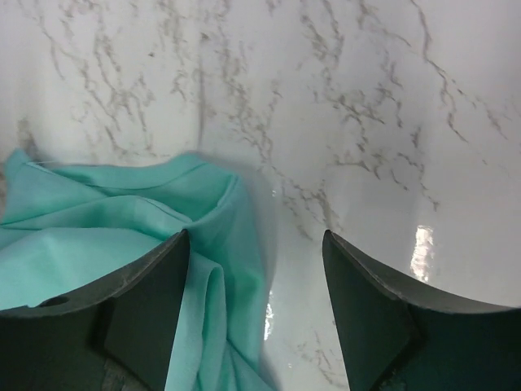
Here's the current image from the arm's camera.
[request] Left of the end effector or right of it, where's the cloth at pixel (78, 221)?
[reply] left
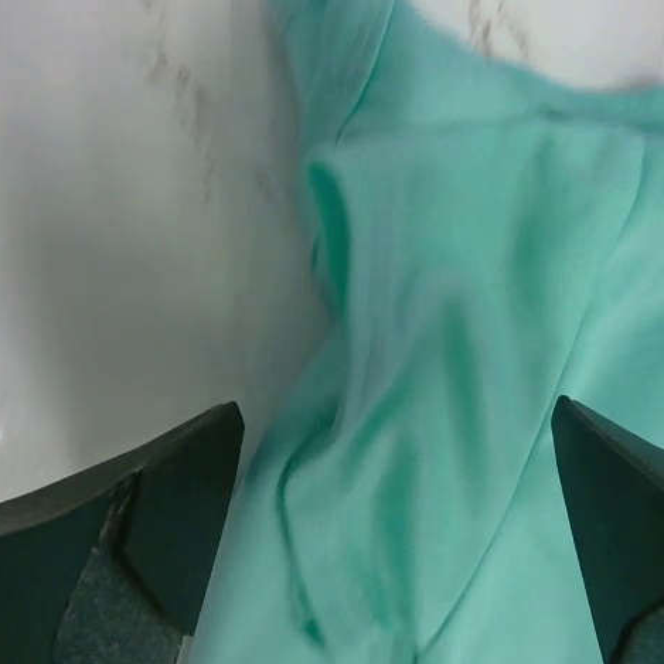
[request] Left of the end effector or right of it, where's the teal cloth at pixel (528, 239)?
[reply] right
